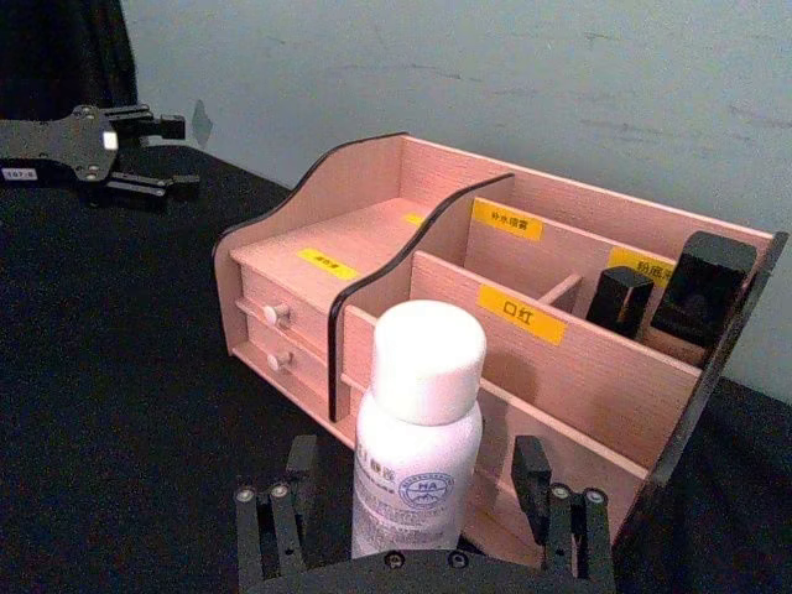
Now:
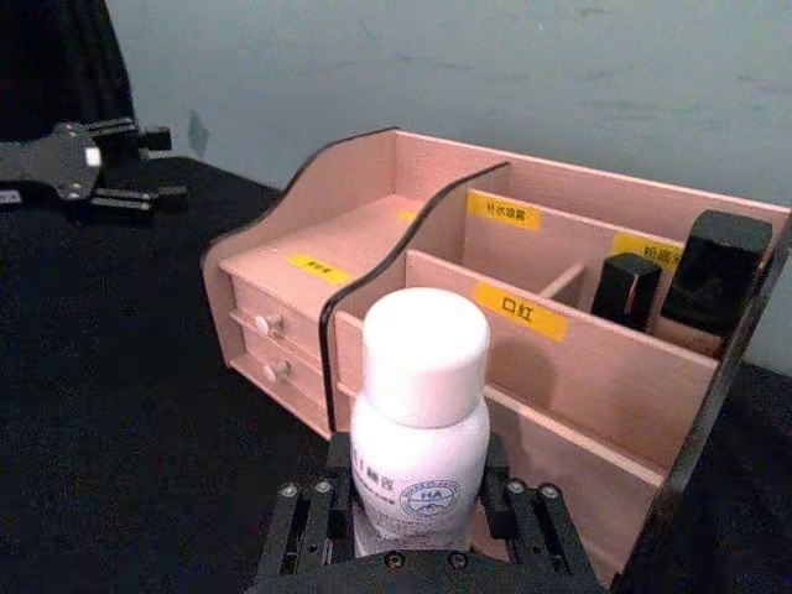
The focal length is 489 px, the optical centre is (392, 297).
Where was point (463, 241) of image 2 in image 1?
[467, 246]
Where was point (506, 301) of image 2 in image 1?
[508, 304]
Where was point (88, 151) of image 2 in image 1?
[105, 135]
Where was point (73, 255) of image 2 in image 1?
[76, 237]
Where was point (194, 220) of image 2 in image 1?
[197, 210]
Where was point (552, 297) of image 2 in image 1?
[551, 303]
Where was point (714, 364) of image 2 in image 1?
[698, 372]
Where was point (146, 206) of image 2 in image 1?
[161, 192]
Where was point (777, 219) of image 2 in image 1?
[760, 244]
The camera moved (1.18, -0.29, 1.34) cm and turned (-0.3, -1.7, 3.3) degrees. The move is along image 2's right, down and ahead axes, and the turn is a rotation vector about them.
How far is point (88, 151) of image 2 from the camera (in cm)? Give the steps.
Match in image 1: (105, 135)
Lens distortion: small
Without the rotation = (105, 135) rotated by (0.3, 1.7, -3.3) degrees = (115, 151)
Shift in x = 115 − 88 = 27 px
Pixels from centre = 115 − 392 = -277 px
Depth = (focal length × move right − pixels from centre × move ahead) ÷ shift = (489 × 1.18 − (-277) × 1.34) ÷ 27 = (577.02 − (-371.18)) ÷ 27 = 948.2 ÷ 27 = 35.1 cm
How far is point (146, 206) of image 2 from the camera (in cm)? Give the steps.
Match in image 1: (161, 192)
Lens distortion: small
Without the rotation = (161, 192) rotated by (0.3, 1.7, -3.3) degrees = (173, 204)
Shift in x = 173 − 146 = 27 px
Pixels from centre = 173 − 392 = -219 px
Depth = (focal length × move right − pixels from centre × move ahead) ÷ shift = (489 × 1.18 − (-219) × 1.34) ÷ 27 = (577.02 − (-293.46)) ÷ 27 = 870.48 ÷ 27 = 32.2 cm
